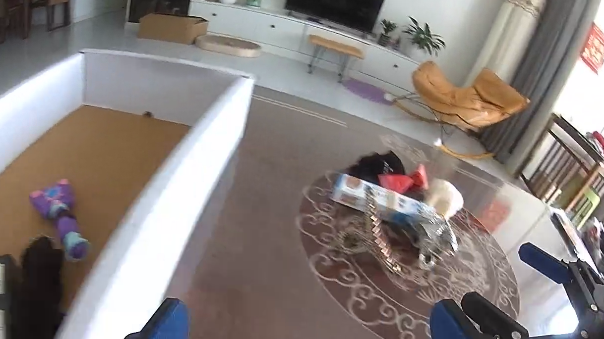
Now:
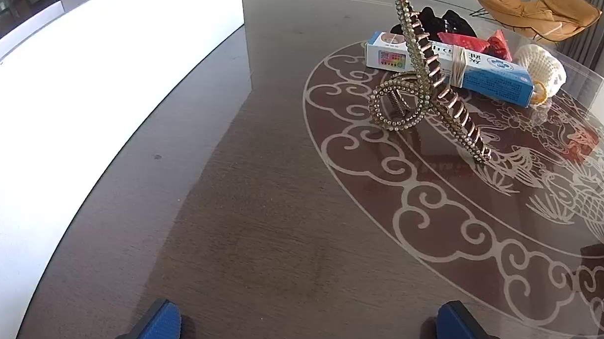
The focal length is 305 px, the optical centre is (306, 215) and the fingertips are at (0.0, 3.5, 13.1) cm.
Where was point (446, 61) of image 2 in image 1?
[382, 206]
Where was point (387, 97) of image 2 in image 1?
[346, 234]
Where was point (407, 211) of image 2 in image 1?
[354, 300]
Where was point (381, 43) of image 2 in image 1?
[343, 187]
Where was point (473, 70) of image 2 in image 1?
[399, 213]
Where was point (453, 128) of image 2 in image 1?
[380, 255]
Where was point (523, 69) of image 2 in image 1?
[431, 208]
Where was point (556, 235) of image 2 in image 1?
[432, 311]
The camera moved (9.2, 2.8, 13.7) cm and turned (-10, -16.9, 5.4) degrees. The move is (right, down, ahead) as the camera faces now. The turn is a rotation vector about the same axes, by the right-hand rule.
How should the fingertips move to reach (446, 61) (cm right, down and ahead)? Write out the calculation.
Match in image 1: (382, 206)
Lens distortion: too large to triangulate
Estimated depth ~ 19.9 cm
Right of the camera ~ 11.0 cm
Down from the camera ~ -12.2 cm
From the fingertips = (right, down, depth) - fingertips = (11.0, -12.2, 19.9) - (0.0, 3.5, 13.1) = (11.0, -15.7, 6.8) cm
Between the fingers? no
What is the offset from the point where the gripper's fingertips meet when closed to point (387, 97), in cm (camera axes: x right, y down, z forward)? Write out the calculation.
Match in image 1: (346, 234)
Lens distortion: too large to triangulate
Estimated depth ~ 20.7 cm
Right of the camera ~ 5.9 cm
Down from the camera ~ -8.7 cm
From the fingertips = (right, down, depth) - fingertips = (5.9, -8.7, 20.7) - (0.0, 3.5, 13.1) = (5.9, -12.2, 7.6) cm
Between the fingers? no
